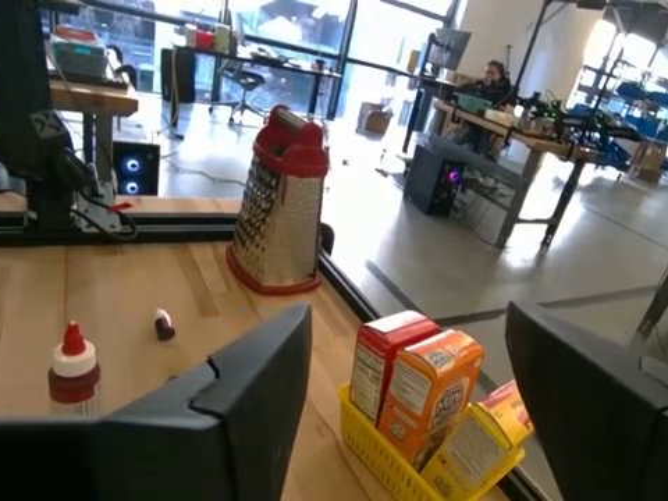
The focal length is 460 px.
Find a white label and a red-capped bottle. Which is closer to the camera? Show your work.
White label: pixel (369, 368), depth ~ 40.8 cm
Red-capped bottle: pixel (75, 373), depth ~ 33.7 cm
Comparison: 33.7 < 40.8
Closer: red-capped bottle
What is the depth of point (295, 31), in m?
4.104
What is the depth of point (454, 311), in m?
2.408
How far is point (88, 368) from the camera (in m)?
0.343
